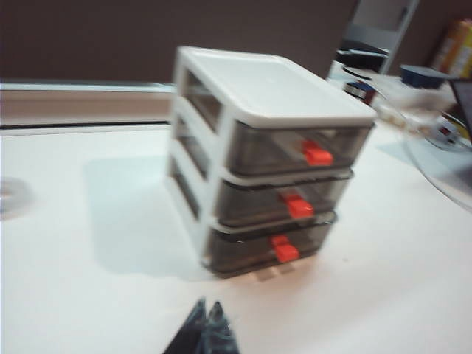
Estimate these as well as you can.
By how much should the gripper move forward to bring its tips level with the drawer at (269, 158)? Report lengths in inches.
Something like 6.5 in.
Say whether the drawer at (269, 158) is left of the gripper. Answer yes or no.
no
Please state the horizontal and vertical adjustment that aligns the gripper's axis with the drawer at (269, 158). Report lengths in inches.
Go 1.1 in right and 1.2 in down.
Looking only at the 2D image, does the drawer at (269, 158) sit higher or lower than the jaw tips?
In the 2D image, the drawer at (269, 158) appears higher than the jaw tips.
